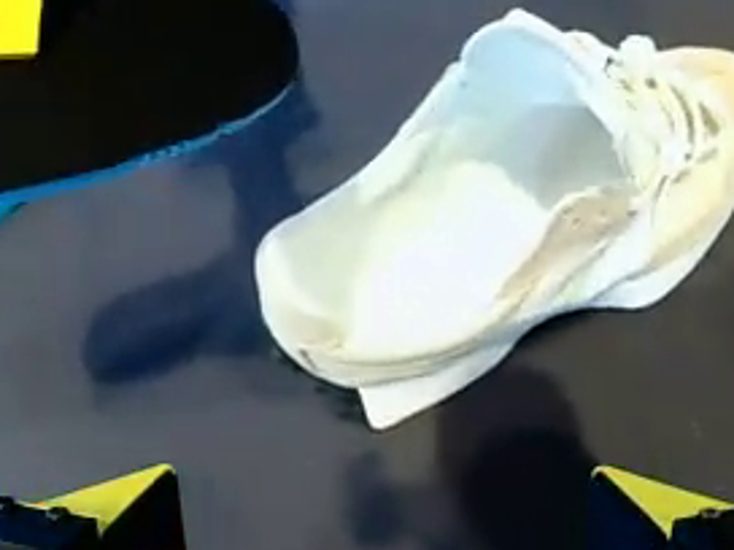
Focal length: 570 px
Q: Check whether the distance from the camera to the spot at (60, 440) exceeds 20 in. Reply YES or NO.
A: NO
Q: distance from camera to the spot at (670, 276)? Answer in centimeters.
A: 26.6 cm
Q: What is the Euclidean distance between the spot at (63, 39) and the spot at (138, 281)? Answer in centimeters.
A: 25.1 cm
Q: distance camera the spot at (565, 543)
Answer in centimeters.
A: 24.6 cm
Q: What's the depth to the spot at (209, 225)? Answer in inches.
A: 14.2 in
